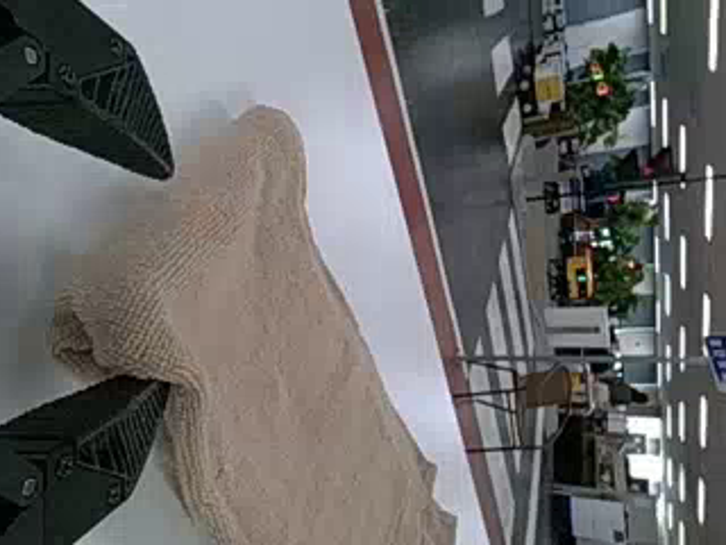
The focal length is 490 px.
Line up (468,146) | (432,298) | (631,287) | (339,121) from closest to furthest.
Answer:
1. (339,121)
2. (432,298)
3. (468,146)
4. (631,287)

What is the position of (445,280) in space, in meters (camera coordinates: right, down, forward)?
(0.594, 0.057, 3.564)

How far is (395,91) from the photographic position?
2.95m

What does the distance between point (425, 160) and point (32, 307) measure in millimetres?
3332

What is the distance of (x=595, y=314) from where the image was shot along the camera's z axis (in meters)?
7.47

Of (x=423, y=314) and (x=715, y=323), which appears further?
(x=715, y=323)

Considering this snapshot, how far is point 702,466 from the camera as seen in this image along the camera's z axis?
25.441 ft

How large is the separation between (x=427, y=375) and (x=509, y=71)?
302.84 inches

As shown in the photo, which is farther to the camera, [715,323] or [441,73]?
[715,323]

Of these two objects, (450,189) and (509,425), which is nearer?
(450,189)

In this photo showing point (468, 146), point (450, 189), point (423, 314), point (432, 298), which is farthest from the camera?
point (468, 146)

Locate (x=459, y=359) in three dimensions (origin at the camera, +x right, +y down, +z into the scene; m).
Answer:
(0.708, 0.645, 3.645)

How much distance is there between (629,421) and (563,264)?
3.04 metres

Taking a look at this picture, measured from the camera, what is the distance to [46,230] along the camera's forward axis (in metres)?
0.19

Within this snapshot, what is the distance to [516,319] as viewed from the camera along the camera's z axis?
5.96 meters

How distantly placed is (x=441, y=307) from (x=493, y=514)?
228.3cm

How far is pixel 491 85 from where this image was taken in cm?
591.8

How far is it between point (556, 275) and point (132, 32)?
32.064 ft

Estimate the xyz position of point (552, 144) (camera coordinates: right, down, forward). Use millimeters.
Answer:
(3422, -2322, 8922)

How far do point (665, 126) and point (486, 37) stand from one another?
505.5 centimetres

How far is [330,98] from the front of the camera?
395 mm

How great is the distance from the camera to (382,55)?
2.79 meters

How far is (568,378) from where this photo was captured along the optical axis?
3.70m
